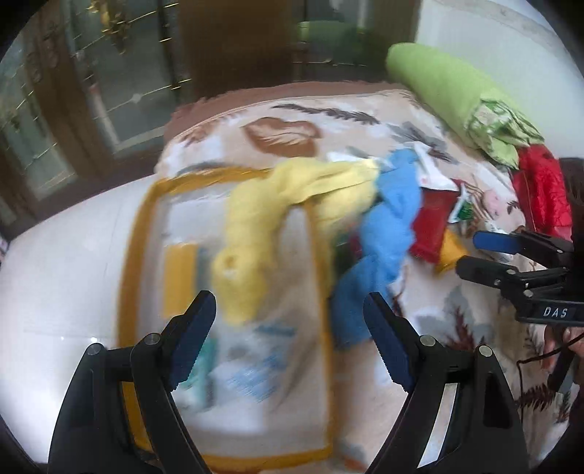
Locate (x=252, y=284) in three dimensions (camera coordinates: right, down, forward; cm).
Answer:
(-3.1, 3.9, 18.8)

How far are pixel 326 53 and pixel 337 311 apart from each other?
38.42 inches

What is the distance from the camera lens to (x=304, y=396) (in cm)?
16.1

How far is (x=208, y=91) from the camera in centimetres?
72.3

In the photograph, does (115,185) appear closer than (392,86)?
No

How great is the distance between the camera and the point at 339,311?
0.193m

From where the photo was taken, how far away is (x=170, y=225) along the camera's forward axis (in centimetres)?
24.9

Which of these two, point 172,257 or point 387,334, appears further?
point 172,257

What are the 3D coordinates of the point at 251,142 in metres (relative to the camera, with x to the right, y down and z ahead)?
(-0.059, -0.153, 0.331)

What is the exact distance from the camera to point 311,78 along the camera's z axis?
0.785 m

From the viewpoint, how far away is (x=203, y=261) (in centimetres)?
22.6

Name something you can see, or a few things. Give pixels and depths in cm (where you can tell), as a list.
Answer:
- yellow cloth (262, 225): 19.9 cm
- clear bag (254, 372)
- blue towel (380, 248): 19.6 cm
- leaf-print blanket (292, 127): 34.2 cm

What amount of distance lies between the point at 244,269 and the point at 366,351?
138 millimetres

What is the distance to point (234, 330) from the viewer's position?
0.193m

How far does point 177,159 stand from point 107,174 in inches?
36.88

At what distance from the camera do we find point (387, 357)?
77mm

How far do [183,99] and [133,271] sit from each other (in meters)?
0.855

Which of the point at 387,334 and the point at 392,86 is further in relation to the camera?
the point at 392,86
